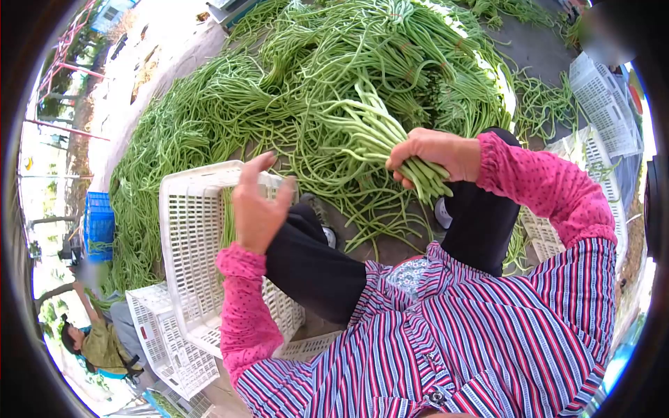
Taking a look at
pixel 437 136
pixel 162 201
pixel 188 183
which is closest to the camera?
pixel 437 136

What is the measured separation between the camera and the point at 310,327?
2.523 ft

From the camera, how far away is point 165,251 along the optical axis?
545 millimetres

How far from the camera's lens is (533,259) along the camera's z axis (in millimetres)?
646

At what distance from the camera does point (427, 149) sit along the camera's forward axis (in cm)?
22.9

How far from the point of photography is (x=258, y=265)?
0.883ft

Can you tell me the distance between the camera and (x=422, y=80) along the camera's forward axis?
47.2 cm

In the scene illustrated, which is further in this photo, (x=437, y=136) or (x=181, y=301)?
(x=181, y=301)

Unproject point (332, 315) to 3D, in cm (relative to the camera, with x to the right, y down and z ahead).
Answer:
(-0.7, 20.7, 38.6)

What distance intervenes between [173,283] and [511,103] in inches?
53.83

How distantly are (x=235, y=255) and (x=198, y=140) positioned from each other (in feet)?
2.468

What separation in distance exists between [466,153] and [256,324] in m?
0.385

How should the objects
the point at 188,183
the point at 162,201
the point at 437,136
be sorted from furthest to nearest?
the point at 188,183, the point at 162,201, the point at 437,136

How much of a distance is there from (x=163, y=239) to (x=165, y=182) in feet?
0.618

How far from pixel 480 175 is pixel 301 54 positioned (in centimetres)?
80.2

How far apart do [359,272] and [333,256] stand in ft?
0.212

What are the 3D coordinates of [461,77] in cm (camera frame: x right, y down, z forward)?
(38.3, -40.6, 47.7)

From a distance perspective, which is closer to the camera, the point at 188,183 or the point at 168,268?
the point at 168,268

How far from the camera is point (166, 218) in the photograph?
554 mm

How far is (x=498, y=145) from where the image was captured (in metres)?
0.181

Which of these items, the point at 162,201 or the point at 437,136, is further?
the point at 162,201

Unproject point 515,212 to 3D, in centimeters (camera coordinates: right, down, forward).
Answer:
(31.9, 0.4, 28.3)

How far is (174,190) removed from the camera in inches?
23.52
